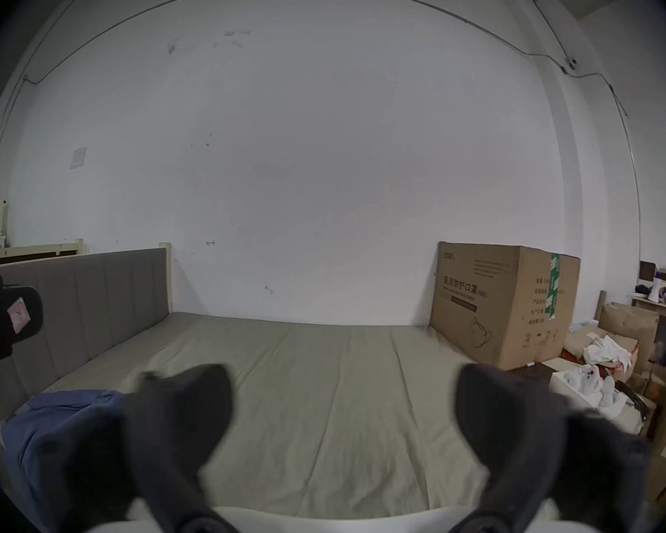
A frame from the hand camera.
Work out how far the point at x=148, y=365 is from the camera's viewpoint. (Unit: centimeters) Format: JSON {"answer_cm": 56.6}
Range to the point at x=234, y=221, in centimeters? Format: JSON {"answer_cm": 111.4}
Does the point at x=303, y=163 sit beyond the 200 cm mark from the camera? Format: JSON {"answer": false}
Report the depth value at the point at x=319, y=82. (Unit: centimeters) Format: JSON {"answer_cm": 105.2}
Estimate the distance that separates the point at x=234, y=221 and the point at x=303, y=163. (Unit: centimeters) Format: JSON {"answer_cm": 46.5}
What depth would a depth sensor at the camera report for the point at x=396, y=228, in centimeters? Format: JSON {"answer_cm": 118.4}
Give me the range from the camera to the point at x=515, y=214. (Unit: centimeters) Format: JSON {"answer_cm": 122.0}
